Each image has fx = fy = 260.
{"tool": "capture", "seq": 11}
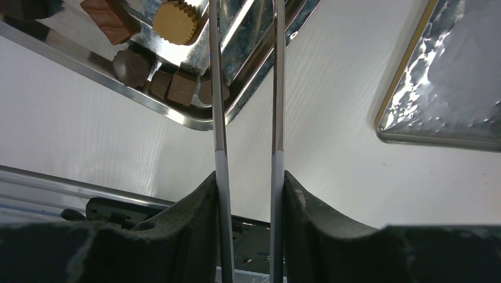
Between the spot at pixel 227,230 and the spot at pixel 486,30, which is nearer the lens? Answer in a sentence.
It's the spot at pixel 227,230.
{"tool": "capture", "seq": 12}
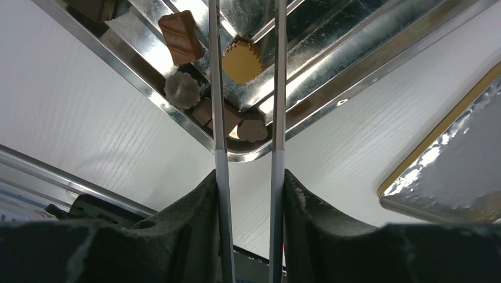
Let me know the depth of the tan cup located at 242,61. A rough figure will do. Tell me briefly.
Roughly 19 cm from the viewpoint.
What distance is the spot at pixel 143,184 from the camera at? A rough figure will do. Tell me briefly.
Approximately 28 cm.
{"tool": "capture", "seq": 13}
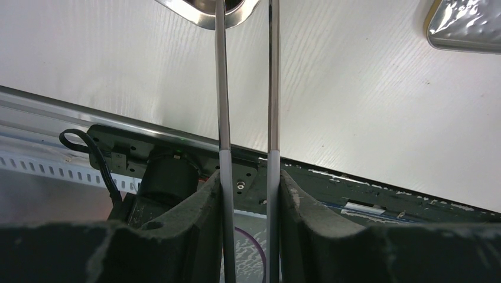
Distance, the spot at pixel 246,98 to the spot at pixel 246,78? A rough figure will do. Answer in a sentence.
They're about 2 cm apart.
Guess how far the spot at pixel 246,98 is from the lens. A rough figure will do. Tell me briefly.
About 26 cm.
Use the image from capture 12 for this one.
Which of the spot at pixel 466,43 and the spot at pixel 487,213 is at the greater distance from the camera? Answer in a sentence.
I'd go with the spot at pixel 487,213.
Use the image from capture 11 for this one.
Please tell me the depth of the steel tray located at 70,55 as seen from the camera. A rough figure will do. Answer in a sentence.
It's 20 cm away.
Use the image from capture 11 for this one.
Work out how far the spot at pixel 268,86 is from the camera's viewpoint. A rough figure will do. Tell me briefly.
Maybe 24 cm.
